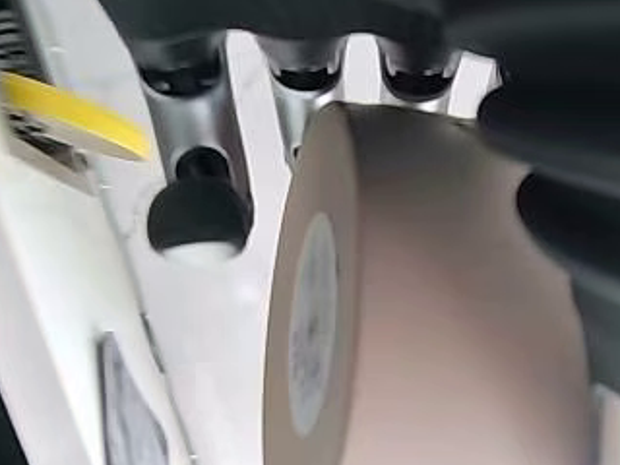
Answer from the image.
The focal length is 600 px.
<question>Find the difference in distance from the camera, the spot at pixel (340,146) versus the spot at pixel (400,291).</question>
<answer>0.8 inches.</answer>
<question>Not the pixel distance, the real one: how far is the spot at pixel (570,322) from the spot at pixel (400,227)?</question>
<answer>1.2 inches.</answer>
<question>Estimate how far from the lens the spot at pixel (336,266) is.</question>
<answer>4.0 inches.</answer>
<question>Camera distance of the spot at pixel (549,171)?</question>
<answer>2.5 inches.</answer>
